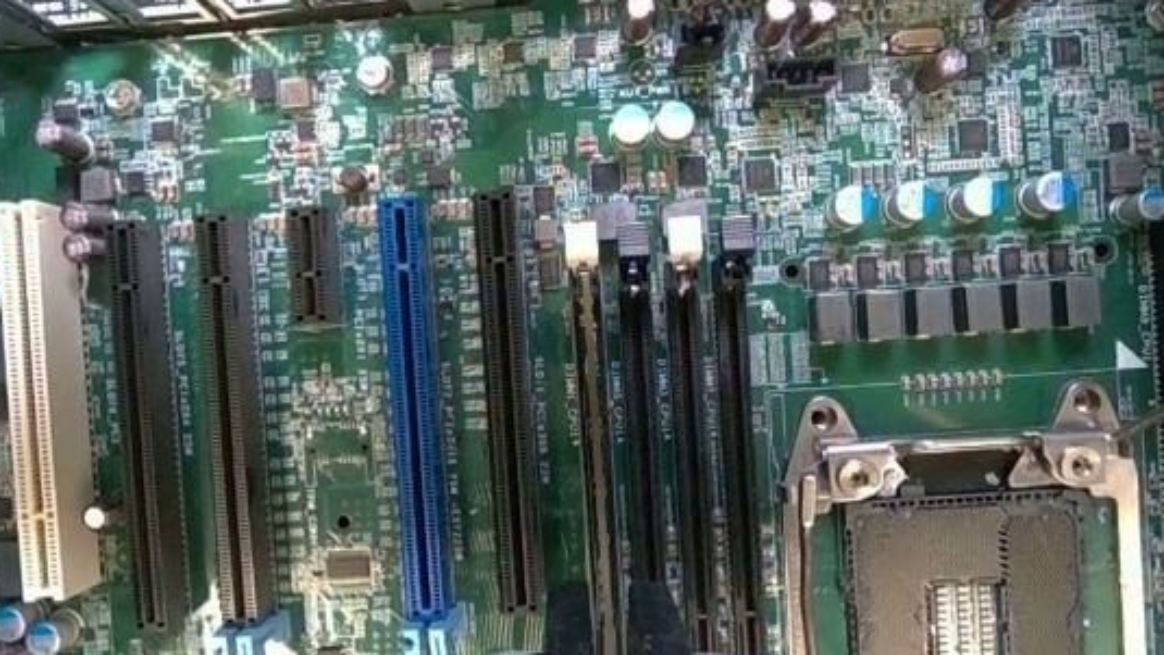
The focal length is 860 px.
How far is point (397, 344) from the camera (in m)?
0.186
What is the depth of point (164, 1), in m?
0.196
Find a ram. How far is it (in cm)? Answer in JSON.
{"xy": [599, 468], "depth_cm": 18.8}
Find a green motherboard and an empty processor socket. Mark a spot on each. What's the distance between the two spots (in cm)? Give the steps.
Green motherboard: pixel (327, 488), depth ≈ 19.5 cm
Empty processor socket: pixel (969, 601), depth ≈ 18.5 cm
Offset across the image ≈ 14.4 cm
Depth offset = 19.5 − 18.5 = 1.0 cm
Distance = √(offset across the image² + depth offset²) = √(14.4² + 1.0²) = 14.4 cm
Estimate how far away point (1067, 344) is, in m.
0.184
